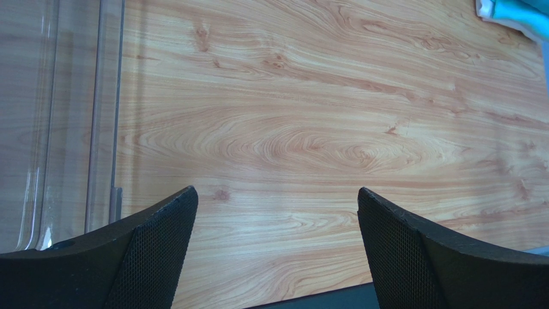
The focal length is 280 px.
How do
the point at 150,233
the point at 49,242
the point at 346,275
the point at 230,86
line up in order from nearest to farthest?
1. the point at 150,233
2. the point at 49,242
3. the point at 230,86
4. the point at 346,275

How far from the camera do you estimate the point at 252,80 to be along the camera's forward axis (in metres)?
0.319

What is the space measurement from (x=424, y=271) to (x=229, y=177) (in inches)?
9.23

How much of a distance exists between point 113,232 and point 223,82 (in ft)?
0.797

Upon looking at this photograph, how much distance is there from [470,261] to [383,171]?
0.345m

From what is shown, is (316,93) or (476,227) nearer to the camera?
(316,93)

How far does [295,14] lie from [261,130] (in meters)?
0.163

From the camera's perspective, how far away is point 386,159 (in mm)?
395

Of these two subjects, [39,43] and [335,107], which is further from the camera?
[335,107]

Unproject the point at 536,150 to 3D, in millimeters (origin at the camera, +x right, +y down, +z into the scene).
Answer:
(546, -15, 583)

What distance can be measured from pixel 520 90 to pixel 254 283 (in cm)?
67.0

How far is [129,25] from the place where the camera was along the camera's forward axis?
26.9 cm

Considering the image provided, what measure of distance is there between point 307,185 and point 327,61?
0.550 feet

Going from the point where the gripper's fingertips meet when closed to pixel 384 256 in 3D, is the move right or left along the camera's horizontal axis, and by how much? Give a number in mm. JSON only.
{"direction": "right", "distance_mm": 43}

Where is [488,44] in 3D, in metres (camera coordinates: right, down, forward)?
(0.421, -0.225, 0.550)

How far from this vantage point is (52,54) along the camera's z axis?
239 millimetres

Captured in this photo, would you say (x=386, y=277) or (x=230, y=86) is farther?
(x=230, y=86)

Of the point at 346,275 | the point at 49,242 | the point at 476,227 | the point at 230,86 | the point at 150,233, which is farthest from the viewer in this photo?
the point at 476,227

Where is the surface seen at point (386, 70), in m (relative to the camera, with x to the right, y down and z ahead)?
(0.162, -0.130, 0.416)

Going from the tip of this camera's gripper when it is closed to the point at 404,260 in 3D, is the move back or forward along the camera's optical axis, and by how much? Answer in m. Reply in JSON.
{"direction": "back", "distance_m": 0.056}

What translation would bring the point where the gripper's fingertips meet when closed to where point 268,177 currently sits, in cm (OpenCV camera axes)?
(-1.0, 0.4, 16.5)

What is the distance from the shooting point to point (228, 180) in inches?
11.56

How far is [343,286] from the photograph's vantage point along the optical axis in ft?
1.115

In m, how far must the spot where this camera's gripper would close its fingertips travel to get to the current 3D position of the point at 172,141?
0.166

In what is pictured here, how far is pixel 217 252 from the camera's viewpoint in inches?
11.03

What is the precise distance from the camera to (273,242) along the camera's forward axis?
0.308 m

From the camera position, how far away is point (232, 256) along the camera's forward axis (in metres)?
0.286
